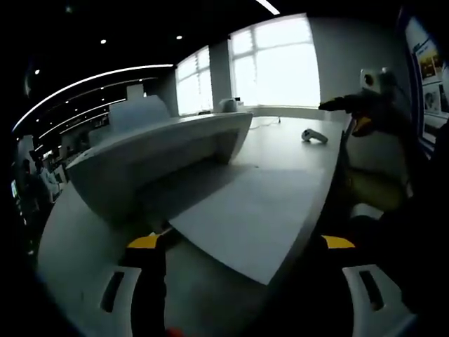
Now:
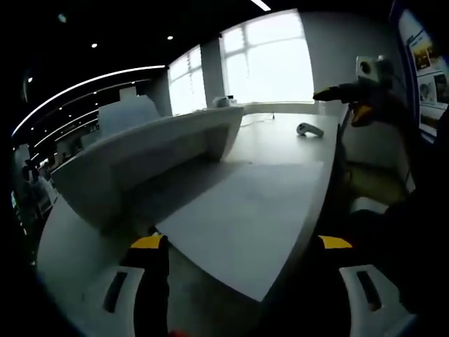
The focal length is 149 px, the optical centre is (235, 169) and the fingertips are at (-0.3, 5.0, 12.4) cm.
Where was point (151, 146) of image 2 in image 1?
[166, 148]
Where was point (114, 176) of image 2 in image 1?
[127, 174]
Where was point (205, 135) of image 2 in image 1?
[215, 139]
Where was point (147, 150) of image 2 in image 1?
[162, 152]
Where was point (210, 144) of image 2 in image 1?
[220, 147]
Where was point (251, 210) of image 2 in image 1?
[256, 210]
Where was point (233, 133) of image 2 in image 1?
[241, 138]
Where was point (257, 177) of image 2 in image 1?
[262, 181]
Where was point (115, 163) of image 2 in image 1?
[128, 162]
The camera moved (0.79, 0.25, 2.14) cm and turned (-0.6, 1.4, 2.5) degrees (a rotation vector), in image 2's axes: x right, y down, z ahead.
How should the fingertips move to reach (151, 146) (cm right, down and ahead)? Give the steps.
Same point in image 1: (166, 148)
Lens distortion: too large to triangulate
Estimated depth ≈ 18.6 cm
Right of the camera ≈ -12.1 cm
Down from the camera ≈ -3.4 cm
From the fingertips = (right, down, depth) − fingertips = (-12.1, -3.4, 18.6) − (-0.3, 5.0, 12.4) = (-11.8, -8.4, 6.2) cm
Would closing now pinch that exact spot? no
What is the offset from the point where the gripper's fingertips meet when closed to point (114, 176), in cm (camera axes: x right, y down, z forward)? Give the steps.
Same point in image 1: (127, 174)
Lens distortion: too large to triangulate
Estimated depth ≈ 15.5 cm
Right of the camera ≈ -16.9 cm
Down from the camera ≈ 0.9 cm
From the fingertips = (right, down, depth) − fingertips = (-16.9, 0.9, 15.5) − (-0.3, 5.0, 12.4) = (-16.6, -4.1, 3.1) cm
Would closing now pinch that exact spot? no
